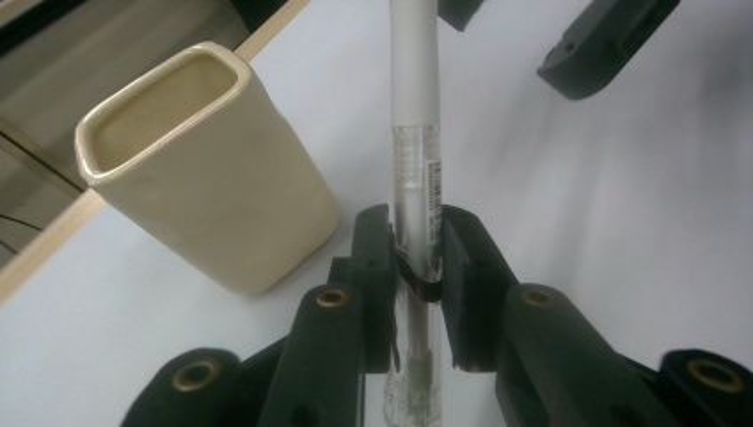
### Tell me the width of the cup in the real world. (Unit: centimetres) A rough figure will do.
8cm

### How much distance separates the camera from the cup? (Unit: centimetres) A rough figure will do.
15cm

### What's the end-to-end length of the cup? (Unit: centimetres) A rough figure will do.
13cm

